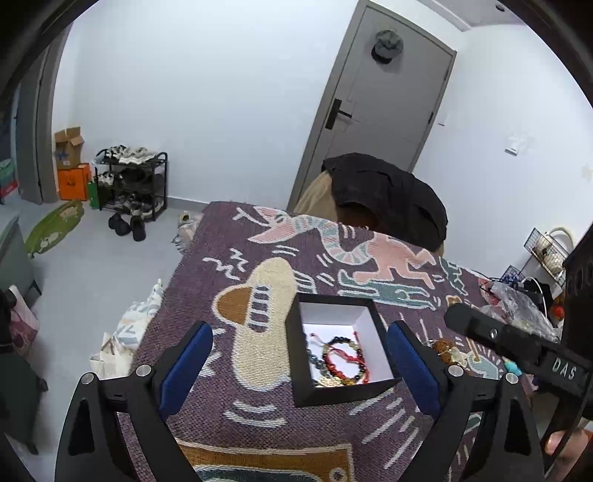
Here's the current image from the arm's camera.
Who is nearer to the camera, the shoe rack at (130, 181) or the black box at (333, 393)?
the black box
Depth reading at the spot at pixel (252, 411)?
18.4 cm
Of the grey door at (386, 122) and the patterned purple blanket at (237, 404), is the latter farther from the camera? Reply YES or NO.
NO
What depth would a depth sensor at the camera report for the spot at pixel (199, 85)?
111.8 cm
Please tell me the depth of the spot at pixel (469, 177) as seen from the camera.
102.4 cm
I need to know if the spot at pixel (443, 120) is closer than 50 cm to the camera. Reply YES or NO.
NO
